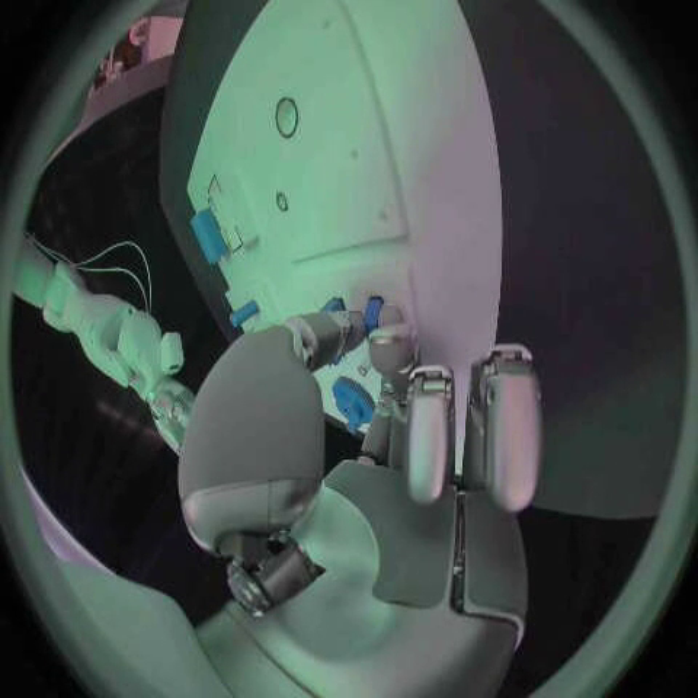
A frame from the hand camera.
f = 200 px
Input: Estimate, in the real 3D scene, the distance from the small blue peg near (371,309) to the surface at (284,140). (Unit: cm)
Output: 11.2
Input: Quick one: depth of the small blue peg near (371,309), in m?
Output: 0.126
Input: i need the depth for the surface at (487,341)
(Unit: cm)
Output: 10.4
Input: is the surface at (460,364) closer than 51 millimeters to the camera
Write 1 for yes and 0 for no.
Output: 0
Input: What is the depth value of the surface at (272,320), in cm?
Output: 25.3
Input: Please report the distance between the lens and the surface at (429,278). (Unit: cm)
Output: 10.7
